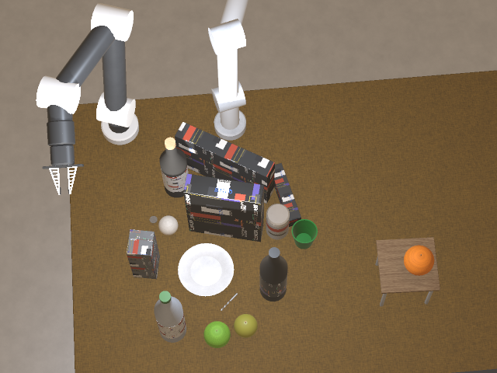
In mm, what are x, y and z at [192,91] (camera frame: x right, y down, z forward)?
(-206, -348, 4251)

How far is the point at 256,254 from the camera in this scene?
132.21 inches

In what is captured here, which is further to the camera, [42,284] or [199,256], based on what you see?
[42,284]

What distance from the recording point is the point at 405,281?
315.5 centimetres

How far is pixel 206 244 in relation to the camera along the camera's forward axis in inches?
132.08

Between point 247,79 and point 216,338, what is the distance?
1.35m

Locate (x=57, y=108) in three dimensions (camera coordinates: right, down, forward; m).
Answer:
(-0.502, -0.205, 3.050)

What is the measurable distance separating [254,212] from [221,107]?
0.34 m

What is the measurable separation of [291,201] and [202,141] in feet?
1.04

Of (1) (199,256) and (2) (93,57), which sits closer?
(2) (93,57)

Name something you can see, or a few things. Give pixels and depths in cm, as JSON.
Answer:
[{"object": "can", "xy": [277, 221], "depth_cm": 326.6}, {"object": "ball", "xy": [168, 225], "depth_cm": 333.7}]

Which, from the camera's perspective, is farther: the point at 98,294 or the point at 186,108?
the point at 186,108

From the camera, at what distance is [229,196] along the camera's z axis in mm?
3115

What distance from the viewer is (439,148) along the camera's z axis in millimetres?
3487

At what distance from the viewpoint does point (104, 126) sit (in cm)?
348.7

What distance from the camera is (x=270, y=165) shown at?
3.25 meters

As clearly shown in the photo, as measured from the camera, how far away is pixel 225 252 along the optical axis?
3344 millimetres

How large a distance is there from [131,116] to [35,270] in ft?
2.77
